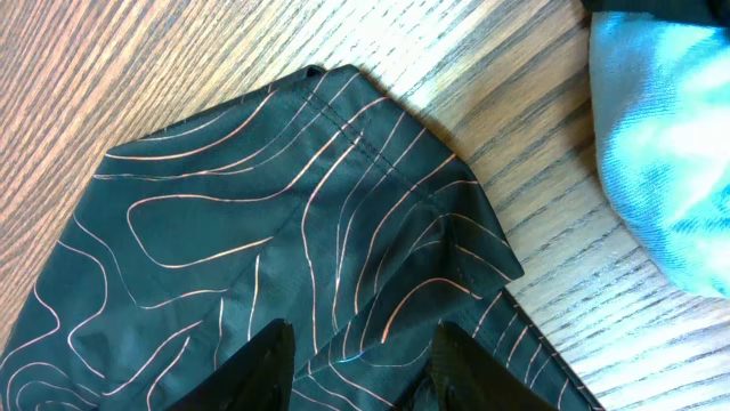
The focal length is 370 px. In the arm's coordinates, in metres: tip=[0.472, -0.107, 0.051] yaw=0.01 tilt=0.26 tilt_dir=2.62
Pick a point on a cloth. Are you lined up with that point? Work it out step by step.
Cloth: pixel (659, 61)
Spot straight below the gripper: (390, 258)
Gap right in the image ≈ 0.069 m
Gap up in the image ≈ 0.069 m
Image right, in the arm's axes = (cos(yaw), sin(yaw)) = (cos(0.01), sin(0.01)) = (1.000, 0.010)
Image up, in the arm's axes = (-sin(yaw), cos(yaw)) = (-0.010, 1.000)
Move = gap right × image right + gap up × image up = 0.069 × (1.000, 0.010) + 0.069 × (-0.010, 1.000) = (0.068, 0.070) m
New position = tip + move = (0.472, -0.107) + (0.068, 0.070) = (0.540, -0.037) m
Distance to move = √(0.068² + 0.070²) = 0.098 m
Lined up (within 0.02 m)? 0.098 ≥ 0.02, so no
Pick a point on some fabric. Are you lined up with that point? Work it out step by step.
Fabric: pixel (292, 210)
Spot straight below the gripper: (390, 258)
Gap right in the image ≈ -0.040 m
Gap up in the image ≈ 0.015 m
Image right, in the arm's axes = (cos(yaw), sin(yaw)) = (cos(0.01), sin(0.01)) = (1.000, 0.010)
Image up, in the arm's axes = (-sin(yaw), cos(yaw)) = (-0.010, 1.000)
Move = gap right × image right + gap up × image up = -0.040 × (1.000, 0.010) + 0.015 × (-0.010, 1.000) = (-0.040, 0.015) m
New position = tip + move = (0.472, -0.107) + (-0.040, 0.015) = (0.432, -0.092) m
Distance to move = √((-0.040)² + 0.015²) = 0.043 m
Lined up (within 0.02 m)? 0.043 ≥ 0.02, so no
